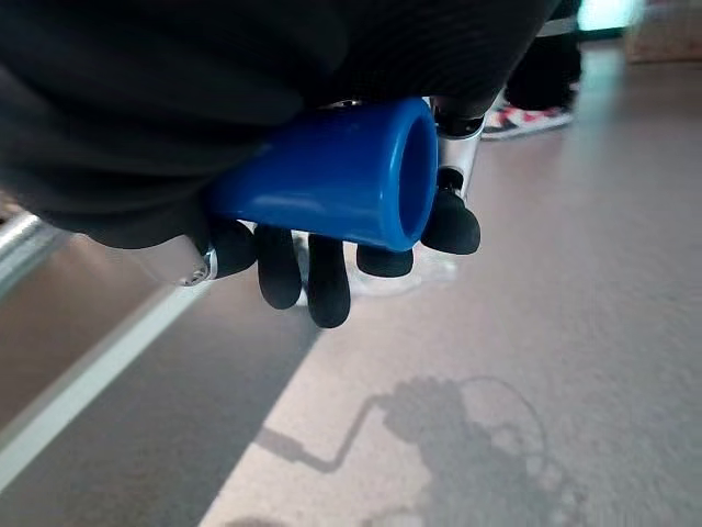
distance camera to the point at (268, 321) (centimeters): 60.3
distance from camera to the point at (574, 314) (centimeters): 53.8
camera depth of the point at (404, 447) (centimeters): 43.4
